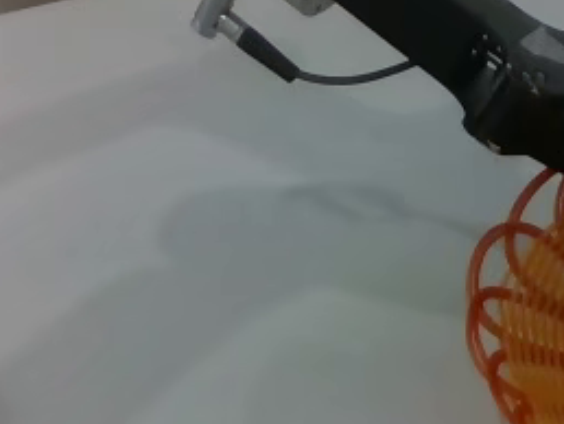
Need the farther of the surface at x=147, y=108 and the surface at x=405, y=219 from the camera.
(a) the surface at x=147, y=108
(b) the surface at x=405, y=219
(a)
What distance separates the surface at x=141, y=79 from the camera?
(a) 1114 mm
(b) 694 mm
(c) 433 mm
(b)
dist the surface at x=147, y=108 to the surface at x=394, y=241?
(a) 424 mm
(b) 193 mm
(b)
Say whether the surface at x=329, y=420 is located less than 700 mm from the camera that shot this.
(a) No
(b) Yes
(b)
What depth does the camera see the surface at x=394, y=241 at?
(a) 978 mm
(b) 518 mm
(b)
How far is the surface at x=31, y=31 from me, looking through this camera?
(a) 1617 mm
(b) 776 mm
(b)
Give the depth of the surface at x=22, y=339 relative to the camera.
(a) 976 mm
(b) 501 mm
(b)
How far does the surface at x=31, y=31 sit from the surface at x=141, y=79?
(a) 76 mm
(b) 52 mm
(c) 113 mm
(c)
